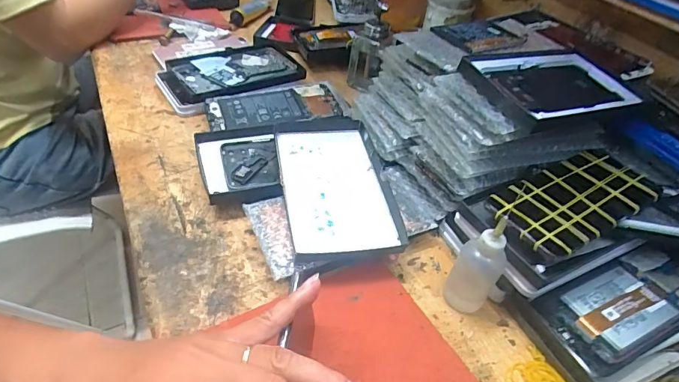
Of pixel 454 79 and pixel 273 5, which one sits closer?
pixel 454 79

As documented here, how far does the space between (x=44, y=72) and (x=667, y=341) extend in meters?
0.842

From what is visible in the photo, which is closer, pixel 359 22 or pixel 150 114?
pixel 150 114

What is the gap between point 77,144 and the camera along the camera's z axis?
721 millimetres

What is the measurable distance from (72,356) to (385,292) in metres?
0.236

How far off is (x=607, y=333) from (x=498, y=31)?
0.303 m

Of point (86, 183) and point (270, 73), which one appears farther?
point (86, 183)

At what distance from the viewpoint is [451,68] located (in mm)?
381

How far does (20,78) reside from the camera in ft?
2.092

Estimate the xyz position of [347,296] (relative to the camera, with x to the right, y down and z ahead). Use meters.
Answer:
(0.007, 0.093, 0.366)

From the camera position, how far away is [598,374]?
0.311m

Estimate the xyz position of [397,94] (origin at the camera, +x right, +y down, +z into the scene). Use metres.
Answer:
(0.064, -0.107, 0.460)

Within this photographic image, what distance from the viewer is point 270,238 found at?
0.376 m

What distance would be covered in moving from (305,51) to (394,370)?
0.498m

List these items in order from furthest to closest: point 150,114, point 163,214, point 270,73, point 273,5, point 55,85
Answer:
point 273,5 > point 55,85 > point 270,73 > point 150,114 > point 163,214

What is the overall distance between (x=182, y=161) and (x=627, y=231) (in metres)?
0.443

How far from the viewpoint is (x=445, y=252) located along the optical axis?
0.425 meters

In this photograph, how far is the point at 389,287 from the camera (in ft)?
1.236

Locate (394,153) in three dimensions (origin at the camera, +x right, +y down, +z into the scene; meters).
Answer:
(0.061, -0.041, 0.461)

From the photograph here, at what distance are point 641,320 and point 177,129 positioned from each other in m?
0.513

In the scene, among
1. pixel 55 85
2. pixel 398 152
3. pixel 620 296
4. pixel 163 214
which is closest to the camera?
pixel 620 296

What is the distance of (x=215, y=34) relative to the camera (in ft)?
2.245

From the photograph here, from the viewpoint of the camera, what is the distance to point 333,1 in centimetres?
84.4
